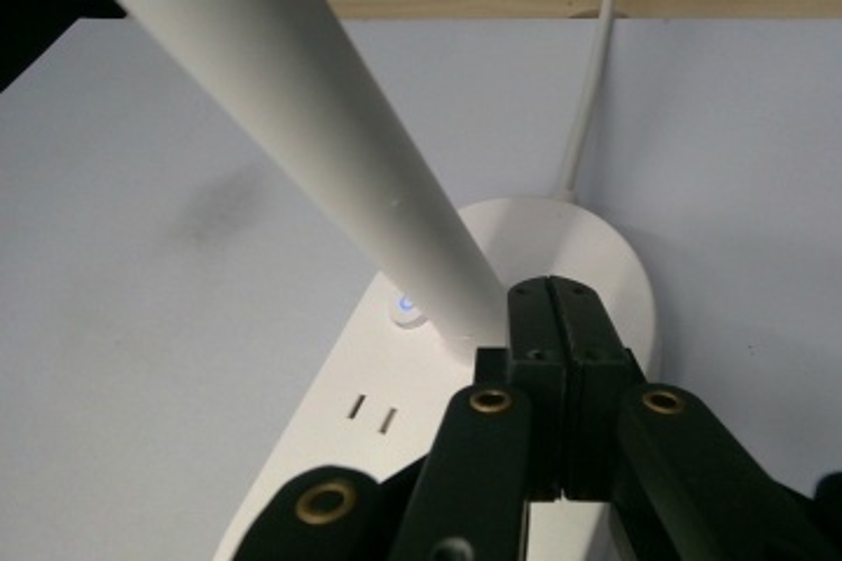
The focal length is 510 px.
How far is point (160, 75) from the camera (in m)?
0.394
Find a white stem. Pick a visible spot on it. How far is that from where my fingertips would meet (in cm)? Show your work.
Where the fingertips would meet: pixel (535, 309), depth ≈ 11.2 cm
White stem: pixel (267, 52), depth ≈ 6.9 cm
Forward = object depth - fingertip depth = 6.9 - 11.2 = -4.3 cm
Right of the fingertips ≈ -4.0 cm
Down from the fingertips ≈ -3.7 cm
Straight-line distance = sqrt(forward^2 + right^2 + down^2) = sqrt((-4.3)^2 + (-4.0)^2 + (-3.7)^2) = 6.9 cm
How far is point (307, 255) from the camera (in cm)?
23.8
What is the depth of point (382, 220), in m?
0.096
